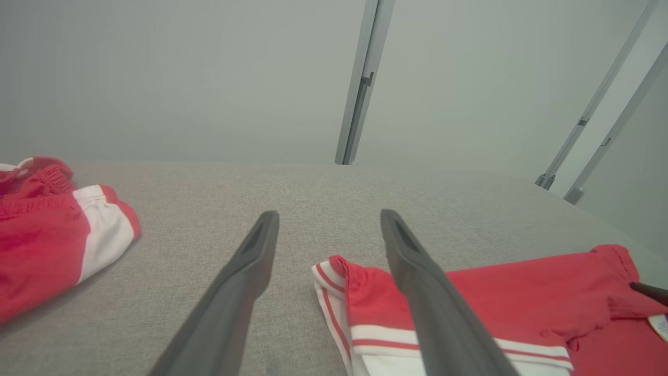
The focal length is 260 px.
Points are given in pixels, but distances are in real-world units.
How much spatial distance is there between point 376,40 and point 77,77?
65.1 centimetres

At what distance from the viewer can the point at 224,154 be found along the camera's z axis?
25.85 inches

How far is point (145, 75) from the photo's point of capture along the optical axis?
1.693 ft

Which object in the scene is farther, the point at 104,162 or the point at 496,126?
the point at 496,126

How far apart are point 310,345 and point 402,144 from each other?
0.746 m

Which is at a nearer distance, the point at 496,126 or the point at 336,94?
the point at 336,94

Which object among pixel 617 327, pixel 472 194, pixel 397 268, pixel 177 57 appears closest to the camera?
pixel 397 268

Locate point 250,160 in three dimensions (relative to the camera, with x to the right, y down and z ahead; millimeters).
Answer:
(-227, -102, 682)

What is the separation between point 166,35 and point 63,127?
0.294 m

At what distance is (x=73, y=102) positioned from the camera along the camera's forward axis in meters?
0.493

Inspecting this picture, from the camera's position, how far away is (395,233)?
0.090m

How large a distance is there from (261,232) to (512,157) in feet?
3.844

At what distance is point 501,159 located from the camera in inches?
38.86

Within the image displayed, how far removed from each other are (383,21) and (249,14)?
1.032 feet

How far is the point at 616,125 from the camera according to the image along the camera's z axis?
0.889 meters

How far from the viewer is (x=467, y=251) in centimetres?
28.7

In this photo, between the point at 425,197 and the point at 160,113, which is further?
the point at 160,113

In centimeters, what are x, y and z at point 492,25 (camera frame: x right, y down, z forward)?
(43.5, -48.2, 69.1)

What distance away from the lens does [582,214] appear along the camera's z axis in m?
0.492

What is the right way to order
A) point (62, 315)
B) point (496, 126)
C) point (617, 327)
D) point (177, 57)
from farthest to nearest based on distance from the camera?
1. point (496, 126)
2. point (177, 57)
3. point (617, 327)
4. point (62, 315)

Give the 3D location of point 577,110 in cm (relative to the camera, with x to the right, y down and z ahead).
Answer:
(93.8, -34.2, 95.3)

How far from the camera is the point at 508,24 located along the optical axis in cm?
70.1

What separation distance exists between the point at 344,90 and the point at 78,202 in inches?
23.44
